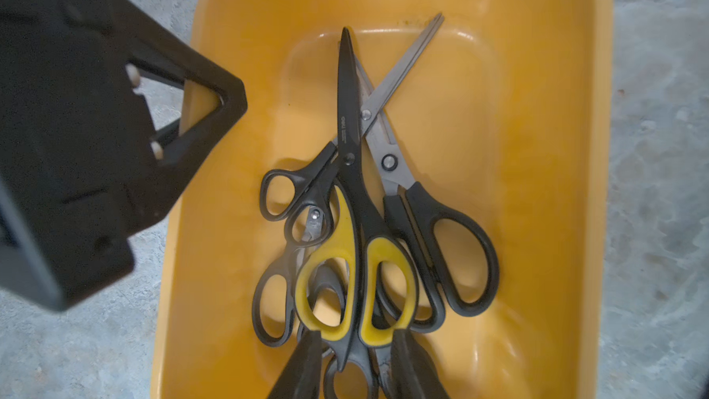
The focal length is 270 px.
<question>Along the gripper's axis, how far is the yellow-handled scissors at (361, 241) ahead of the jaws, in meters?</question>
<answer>Approximately 0.063 meters.</answer>
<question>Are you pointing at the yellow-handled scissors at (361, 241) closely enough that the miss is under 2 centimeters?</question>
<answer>Yep.</answer>
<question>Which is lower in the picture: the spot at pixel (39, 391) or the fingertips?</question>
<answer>The spot at pixel (39, 391).</answer>
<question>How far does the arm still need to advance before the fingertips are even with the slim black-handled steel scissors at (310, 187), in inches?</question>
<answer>Approximately 3.3 inches.</answer>
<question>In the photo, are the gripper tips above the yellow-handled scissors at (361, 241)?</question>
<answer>Nope.</answer>
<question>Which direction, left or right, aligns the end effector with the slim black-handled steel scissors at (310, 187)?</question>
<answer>Left.</answer>
